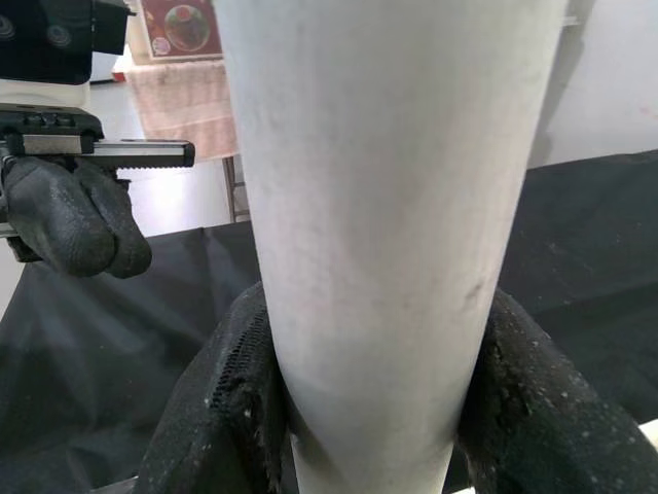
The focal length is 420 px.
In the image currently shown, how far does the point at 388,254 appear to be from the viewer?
0.052 m

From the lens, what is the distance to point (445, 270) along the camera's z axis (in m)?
0.053

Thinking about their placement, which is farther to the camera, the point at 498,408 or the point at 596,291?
the point at 596,291

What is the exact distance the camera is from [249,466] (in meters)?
0.060

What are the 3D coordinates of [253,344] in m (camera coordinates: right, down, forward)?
(-0.012, 0.016, 0.066)

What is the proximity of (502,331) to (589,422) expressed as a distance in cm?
1.6

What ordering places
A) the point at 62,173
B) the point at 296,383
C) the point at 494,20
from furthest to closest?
the point at 62,173
the point at 296,383
the point at 494,20

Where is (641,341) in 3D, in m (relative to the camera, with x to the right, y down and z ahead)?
(0.231, 0.073, 0.309)

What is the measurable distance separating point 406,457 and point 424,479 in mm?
11

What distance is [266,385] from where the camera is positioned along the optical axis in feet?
0.208

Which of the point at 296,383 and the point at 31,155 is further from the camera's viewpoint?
the point at 31,155

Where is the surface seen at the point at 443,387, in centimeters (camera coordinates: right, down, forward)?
(1.7, 2.2, 6.2)

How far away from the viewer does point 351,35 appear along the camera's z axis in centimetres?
4.4

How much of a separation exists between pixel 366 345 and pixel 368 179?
0.072 feet

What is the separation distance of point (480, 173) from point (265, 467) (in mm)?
51

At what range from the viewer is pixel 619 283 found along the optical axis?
354 millimetres

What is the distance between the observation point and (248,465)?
0.197ft

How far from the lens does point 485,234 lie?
0.177 feet

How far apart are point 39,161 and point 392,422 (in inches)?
6.18

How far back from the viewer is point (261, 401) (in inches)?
2.39

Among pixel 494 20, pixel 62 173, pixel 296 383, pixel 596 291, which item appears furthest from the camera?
pixel 596 291

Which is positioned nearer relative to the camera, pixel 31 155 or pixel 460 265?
pixel 460 265

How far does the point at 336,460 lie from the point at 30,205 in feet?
0.428
